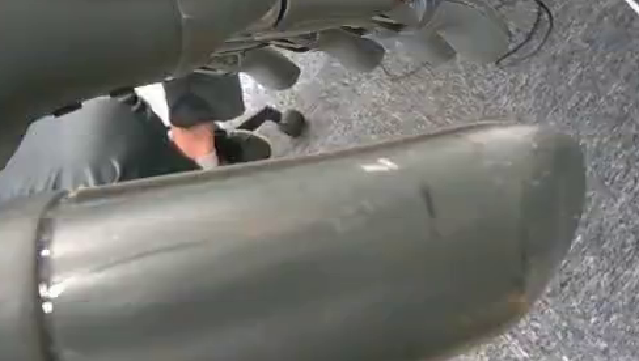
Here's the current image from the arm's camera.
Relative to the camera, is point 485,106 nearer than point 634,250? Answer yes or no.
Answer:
No
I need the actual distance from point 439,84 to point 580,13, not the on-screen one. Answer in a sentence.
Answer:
In the real scene, point 439,84 and point 580,13 are separated by 268mm, point to point.
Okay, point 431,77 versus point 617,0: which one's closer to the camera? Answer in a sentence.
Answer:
Comparing point 431,77 and point 617,0, the smaller distance from the camera belongs to point 617,0.
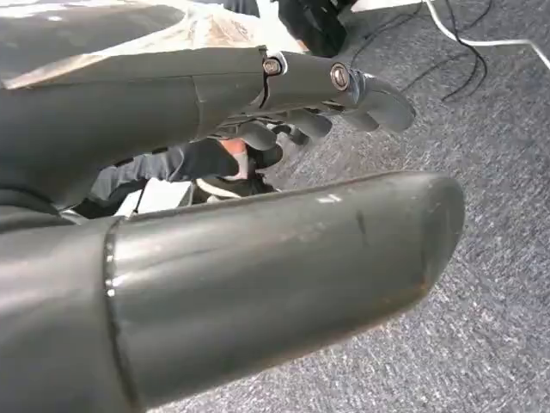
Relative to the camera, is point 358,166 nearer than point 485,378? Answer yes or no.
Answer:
No
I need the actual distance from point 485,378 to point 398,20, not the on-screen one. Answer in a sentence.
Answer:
In the real scene, point 485,378 and point 398,20 are separated by 1103mm, point to point.
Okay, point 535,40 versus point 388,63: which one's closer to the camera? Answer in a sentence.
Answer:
Comparing point 535,40 and point 388,63, the smaller distance from the camera belongs to point 535,40.
